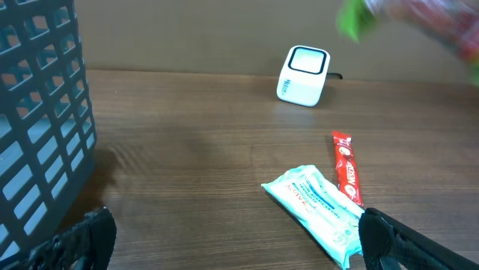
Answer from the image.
What direction, left or right, puts the gripper in line with the red stick pack at (346, 169)?
Answer: Horizontally, the red stick pack at (346, 169) is offset from the gripper to the right.
Could you work out how far sideways the hand has to go to line up with the grey basket at (47, 124)? I need it in centimeters.
Answer: In the left-right direction, the grey basket at (47, 124) is displaced from the claw by 17.1 centimeters left.
Is the pale blue packet at (328, 214) left or right of the gripper, and by how much? I need it in centimeters.
Answer: The off-center distance of the pale blue packet at (328, 214) from the gripper centerline is 9.7 centimeters right.
In gripper-forward terms, how far away is the pale blue packet at (328, 214) from the tips? I need it in centimeters.
Answer: Along where the gripper points, the separation between its tips and the pale blue packet at (328, 214) is 13.1 centimeters.
In the approach direction, what's the distance between the fingertips and the grey basket at (47, 124)? I need it in centimeters.
Answer: Measured along the approach axis, the fingertips are short of the grey basket at (47, 124) by 12.5 centimeters.
With 40 centimeters more along my pointing direction, would I still be short of the red stick pack at (346, 169)? True or false?
Answer: False
